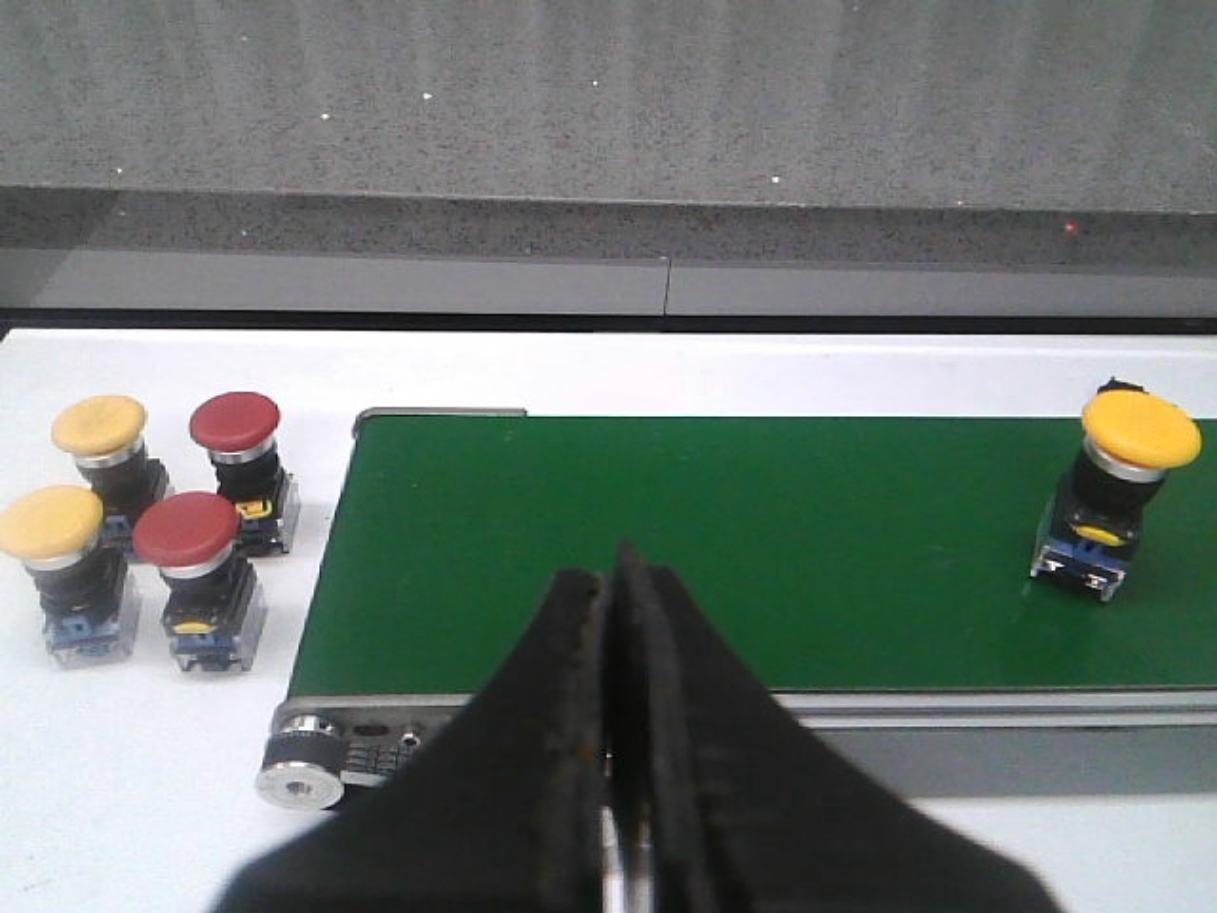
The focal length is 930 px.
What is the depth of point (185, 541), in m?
0.359
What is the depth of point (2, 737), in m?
0.373
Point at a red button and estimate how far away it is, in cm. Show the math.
Location: (231, 423)
Edges: (191, 422), (278, 422)
Span in the image = 278 - 191 = 87 px
Actual span ≈ 3.7 cm
Depth = focal length × actual span / span in the image = 930 × 3.7 / 87 = 39.6 cm
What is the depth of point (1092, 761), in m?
0.361
